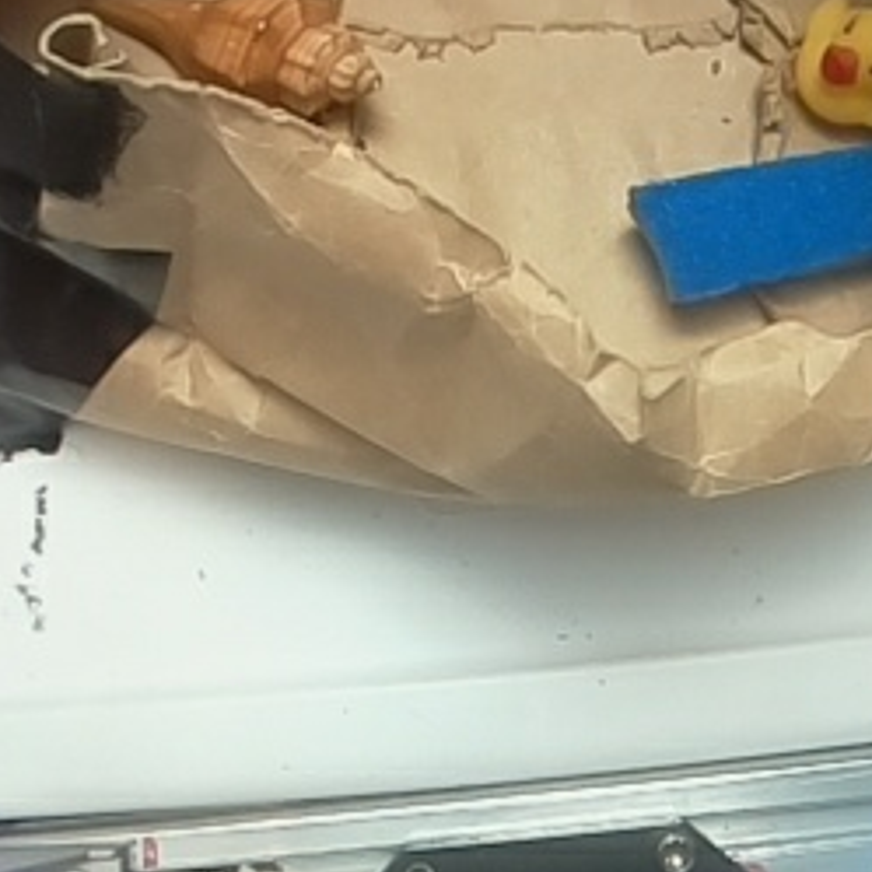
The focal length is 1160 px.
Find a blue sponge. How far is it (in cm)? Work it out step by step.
Pixel: (730, 232)
Endpoints: (778, 163), (798, 274)
Size in the image = sqrt((798 - 778)**2 + (274 - 163)**2) = 113 px
Physical size ~ 2.7 cm
Depth = focal length * physical size / size in the image = 1160 * 2.7 / 113 = 27.7 cm
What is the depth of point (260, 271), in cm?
19.5
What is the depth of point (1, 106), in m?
0.182
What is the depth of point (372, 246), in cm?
17.6
